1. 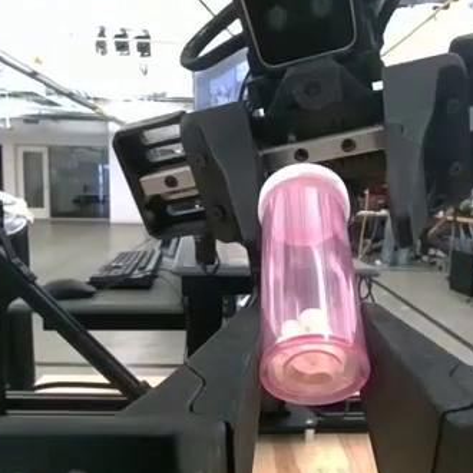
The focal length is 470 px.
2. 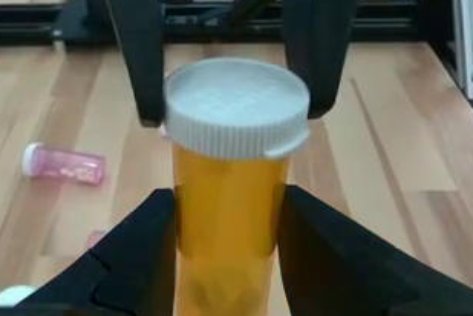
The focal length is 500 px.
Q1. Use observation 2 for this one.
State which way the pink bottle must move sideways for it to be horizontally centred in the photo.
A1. right

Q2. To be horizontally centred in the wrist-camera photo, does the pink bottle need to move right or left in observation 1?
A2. left

